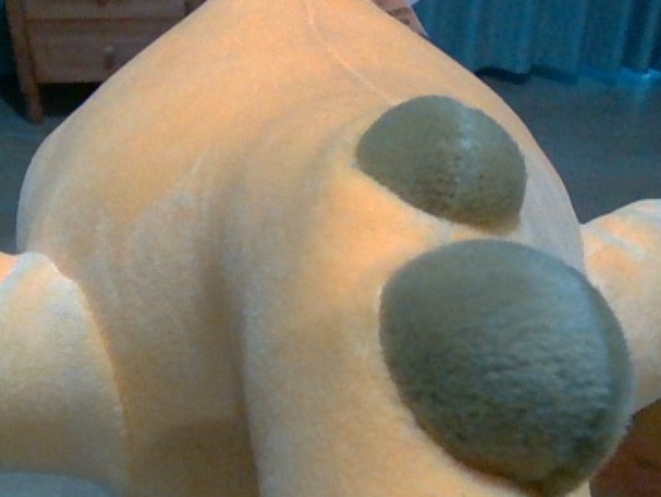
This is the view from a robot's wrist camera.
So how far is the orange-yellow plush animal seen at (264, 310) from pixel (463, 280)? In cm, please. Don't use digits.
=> two centimetres
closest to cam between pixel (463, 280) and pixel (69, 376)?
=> pixel (463, 280)
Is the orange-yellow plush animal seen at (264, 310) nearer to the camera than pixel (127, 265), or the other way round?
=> the orange-yellow plush animal seen at (264, 310)
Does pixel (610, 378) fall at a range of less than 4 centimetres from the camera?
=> no
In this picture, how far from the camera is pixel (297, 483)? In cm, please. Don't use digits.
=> six centimetres
